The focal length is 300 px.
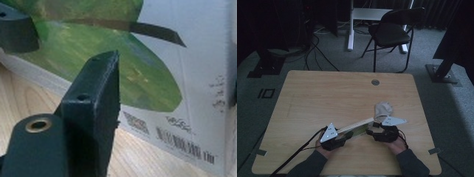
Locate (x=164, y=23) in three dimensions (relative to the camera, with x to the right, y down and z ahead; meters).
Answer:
(0.012, -0.017, 0.075)

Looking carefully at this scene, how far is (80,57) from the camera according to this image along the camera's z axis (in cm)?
12.7

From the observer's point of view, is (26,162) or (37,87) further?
(37,87)

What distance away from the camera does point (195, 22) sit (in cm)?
6.8

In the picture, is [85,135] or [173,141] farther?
[173,141]

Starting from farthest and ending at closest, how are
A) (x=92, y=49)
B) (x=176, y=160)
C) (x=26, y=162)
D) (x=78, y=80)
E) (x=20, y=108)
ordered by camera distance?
(x=20, y=108) → (x=176, y=160) → (x=92, y=49) → (x=78, y=80) → (x=26, y=162)

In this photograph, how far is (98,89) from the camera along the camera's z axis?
77 mm

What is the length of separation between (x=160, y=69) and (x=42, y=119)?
0.038m

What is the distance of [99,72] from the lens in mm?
85

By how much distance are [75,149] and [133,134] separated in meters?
0.096

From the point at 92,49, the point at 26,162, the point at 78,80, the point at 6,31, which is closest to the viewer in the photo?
the point at 26,162

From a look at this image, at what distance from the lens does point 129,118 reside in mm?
153

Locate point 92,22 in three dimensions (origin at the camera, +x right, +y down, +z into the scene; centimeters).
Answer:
(-0.8, -2.1, 9.4)

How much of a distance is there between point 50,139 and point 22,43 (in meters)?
0.084

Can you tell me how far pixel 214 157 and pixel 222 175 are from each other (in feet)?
0.099

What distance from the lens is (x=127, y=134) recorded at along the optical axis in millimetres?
173

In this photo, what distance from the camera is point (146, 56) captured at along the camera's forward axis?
0.089 meters

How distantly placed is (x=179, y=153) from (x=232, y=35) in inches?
3.76

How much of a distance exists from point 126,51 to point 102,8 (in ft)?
0.053

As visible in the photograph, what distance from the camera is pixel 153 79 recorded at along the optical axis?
0.313 ft

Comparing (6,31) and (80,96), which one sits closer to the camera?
(80,96)

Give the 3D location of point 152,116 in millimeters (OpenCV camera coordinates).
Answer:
(15, 12, 125)

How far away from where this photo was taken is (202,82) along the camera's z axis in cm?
8.3
